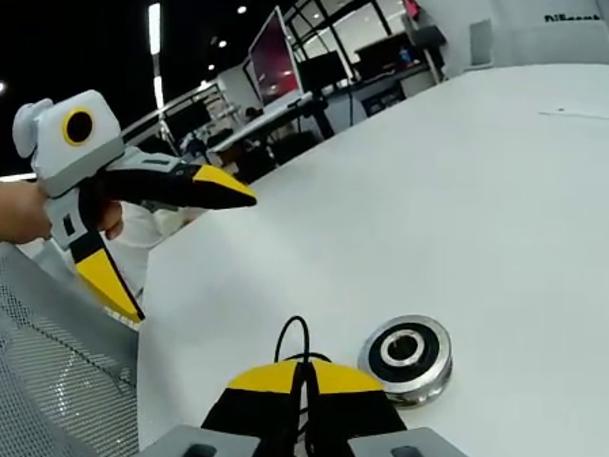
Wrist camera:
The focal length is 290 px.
(1) Depth difference? the spot at pixel (149, 65) vs. the spot at pixel (468, 308).
Solution: Around 289.5 cm
(2) Work out how far the spot at pixel (406, 251) is from the spot at pixel (468, 308).
Solution: Around 7.3 cm
(3) From the viewpoint of this shot, is the spot at pixel (423, 388) under 20 cm away? (yes/no)
Solution: Yes
(4) For this image, determine the depth of the spot at pixel (364, 212).
Solution: Around 27.8 cm
(5) From the camera, how far is the spot at pixel (387, 53)?
Solution: Around 233.7 cm
(6) Let me know the depth of the spot at pixel (535, 175).
Solution: Around 19.3 cm
(7) What's the camera depth reading for the spot at pixel (406, 251)?
Solution: Around 19.8 cm
(8) How far apart, point to point, are the spot at pixel (149, 65) and the spot at pixel (423, 388)?
Solution: Around 428.2 cm
